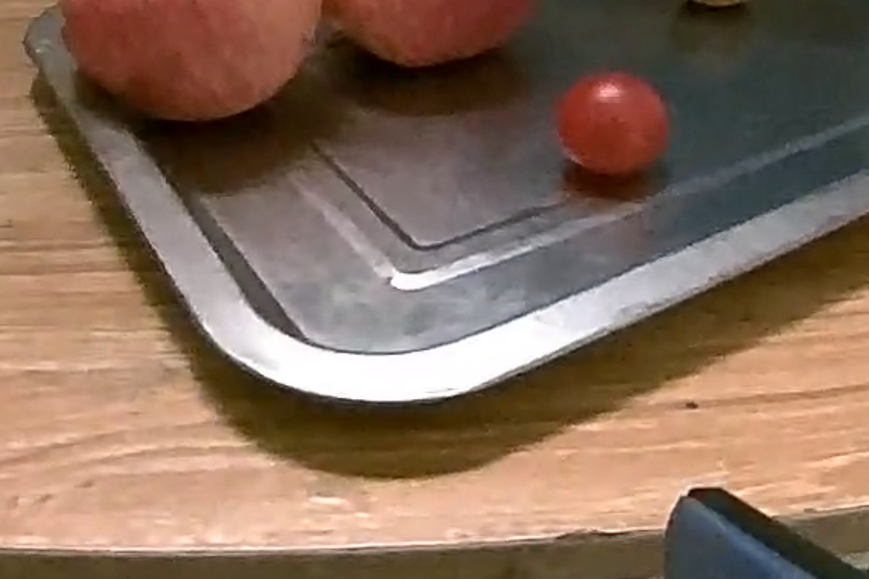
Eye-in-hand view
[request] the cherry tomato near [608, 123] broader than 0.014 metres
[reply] yes
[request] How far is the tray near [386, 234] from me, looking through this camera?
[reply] around 0.244 metres
